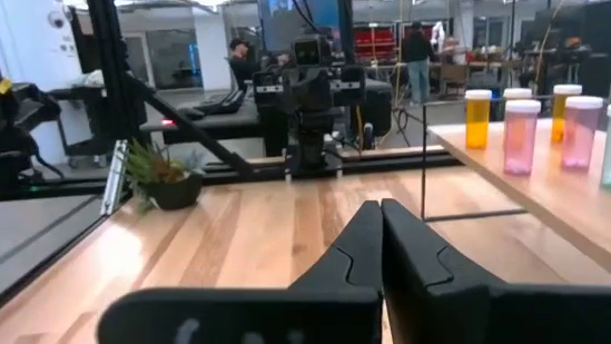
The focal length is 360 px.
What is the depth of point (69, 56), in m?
3.79
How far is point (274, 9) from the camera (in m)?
1.35
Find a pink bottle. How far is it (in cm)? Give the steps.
Position in the image: (522, 109)
Endpoints: (518, 174), (523, 100)
Apparent span = √((523 − 518)² + (174 − 100)²) = 74 px
Real span ≈ 6.3 cm
Distance from the camera = focal length × real span ÷ apparent span = 360 × 6.3 ÷ 74 = 30.6 cm
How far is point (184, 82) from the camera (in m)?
4.62
